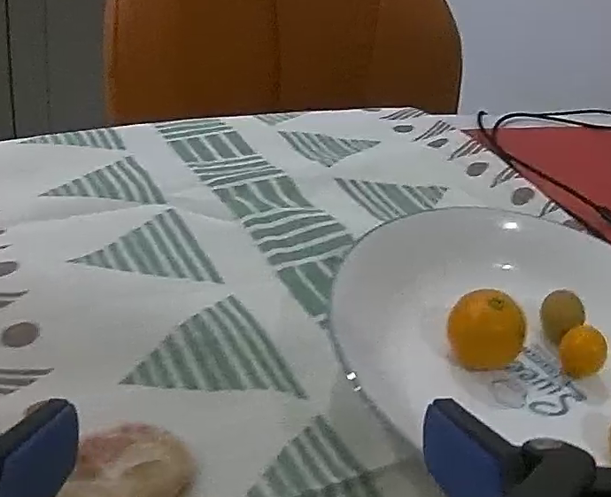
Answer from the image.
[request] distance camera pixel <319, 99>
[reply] about 32.5 inches
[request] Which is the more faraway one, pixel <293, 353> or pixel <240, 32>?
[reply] pixel <240, 32>
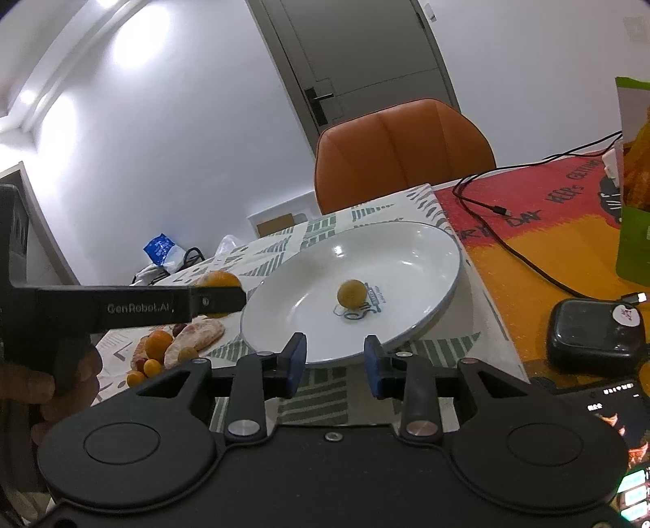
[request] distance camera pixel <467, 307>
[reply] about 8.5 inches
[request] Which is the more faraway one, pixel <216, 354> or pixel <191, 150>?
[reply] pixel <191, 150>
